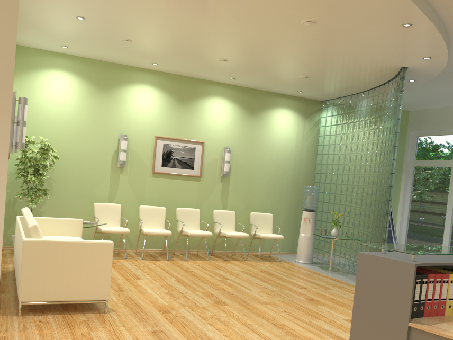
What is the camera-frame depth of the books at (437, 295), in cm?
322.3
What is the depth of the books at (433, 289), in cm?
319.3
